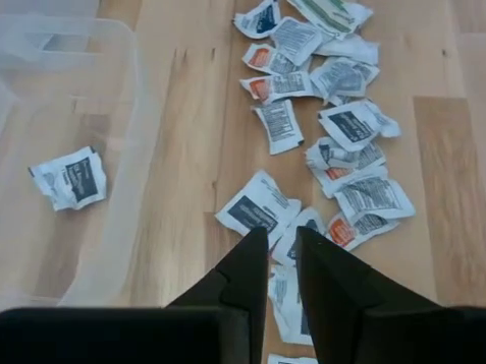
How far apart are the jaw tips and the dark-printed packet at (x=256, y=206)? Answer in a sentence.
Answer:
The straight-line distance between the gripper tips and the dark-printed packet at (x=256, y=206) is 14.4 cm.
